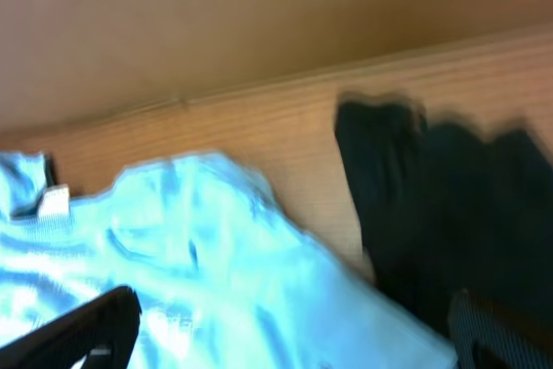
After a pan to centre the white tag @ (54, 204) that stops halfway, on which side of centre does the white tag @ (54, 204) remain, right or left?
Left

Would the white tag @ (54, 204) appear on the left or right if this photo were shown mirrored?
Right

